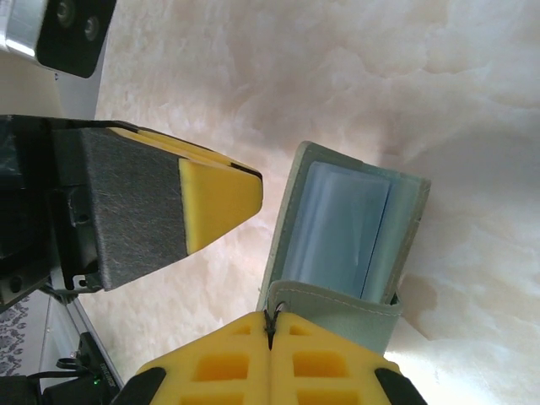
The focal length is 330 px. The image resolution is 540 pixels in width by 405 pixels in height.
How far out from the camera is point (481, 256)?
148mm

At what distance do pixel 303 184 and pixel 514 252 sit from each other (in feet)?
0.314

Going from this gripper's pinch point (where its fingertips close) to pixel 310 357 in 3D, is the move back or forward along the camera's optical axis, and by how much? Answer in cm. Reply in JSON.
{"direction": "back", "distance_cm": 2.3}

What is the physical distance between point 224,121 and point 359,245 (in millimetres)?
189

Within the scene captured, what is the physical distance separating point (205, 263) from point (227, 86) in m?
0.155

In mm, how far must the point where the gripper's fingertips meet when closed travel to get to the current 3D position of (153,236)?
54

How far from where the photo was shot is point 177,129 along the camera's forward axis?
336 mm

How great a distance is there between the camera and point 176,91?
1.116 feet

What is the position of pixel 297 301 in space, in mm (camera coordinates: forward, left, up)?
(98, -8, -28)

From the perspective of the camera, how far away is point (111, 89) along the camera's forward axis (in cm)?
46.5

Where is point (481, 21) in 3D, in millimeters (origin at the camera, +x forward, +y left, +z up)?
(151, -97, 85)

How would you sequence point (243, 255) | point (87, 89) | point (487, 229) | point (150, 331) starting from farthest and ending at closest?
point (87, 89) → point (150, 331) → point (243, 255) → point (487, 229)

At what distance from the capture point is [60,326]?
596 mm

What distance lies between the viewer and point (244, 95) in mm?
265

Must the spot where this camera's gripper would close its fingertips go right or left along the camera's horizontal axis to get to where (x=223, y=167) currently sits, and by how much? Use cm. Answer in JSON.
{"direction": "left", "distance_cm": 1.8}

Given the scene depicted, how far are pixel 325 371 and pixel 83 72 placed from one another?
154 mm

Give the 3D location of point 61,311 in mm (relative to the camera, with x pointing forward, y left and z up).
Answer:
(596, 379, -192)

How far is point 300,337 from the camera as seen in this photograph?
76mm

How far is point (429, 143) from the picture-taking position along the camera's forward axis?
16.6cm

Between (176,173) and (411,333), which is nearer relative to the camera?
(176,173)

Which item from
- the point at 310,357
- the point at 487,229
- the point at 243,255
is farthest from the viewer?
the point at 243,255

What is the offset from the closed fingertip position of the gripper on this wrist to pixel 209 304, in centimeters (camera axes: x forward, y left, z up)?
(19.5, 5.3, -5.0)

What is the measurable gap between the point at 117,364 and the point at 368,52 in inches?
17.67

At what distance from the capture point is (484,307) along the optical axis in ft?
0.480

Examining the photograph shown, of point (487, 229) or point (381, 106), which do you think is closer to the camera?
point (487, 229)

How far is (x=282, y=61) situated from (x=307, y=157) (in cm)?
13.9

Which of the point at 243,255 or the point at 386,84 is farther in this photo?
the point at 243,255
